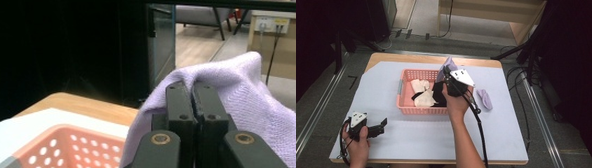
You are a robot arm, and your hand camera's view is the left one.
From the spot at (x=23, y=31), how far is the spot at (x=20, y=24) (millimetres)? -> Estimated: 33 millimetres.
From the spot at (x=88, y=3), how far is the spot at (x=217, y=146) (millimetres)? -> Estimated: 1319 millimetres.
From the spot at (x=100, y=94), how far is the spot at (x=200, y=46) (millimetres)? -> Estimated: 1683 millimetres.
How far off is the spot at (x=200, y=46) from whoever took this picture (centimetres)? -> 283.2 centimetres.
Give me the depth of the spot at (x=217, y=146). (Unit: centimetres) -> Maybe 7.7 centimetres.
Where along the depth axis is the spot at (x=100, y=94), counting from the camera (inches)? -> Looks like 60.0 inches.
